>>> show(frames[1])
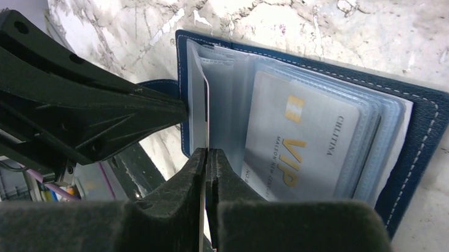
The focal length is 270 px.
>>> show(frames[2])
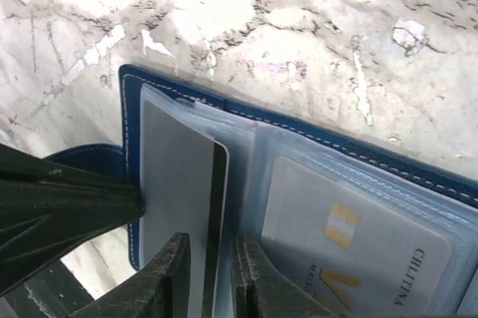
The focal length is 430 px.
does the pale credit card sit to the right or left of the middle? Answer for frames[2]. Right.
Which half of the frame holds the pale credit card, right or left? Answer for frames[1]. Right.
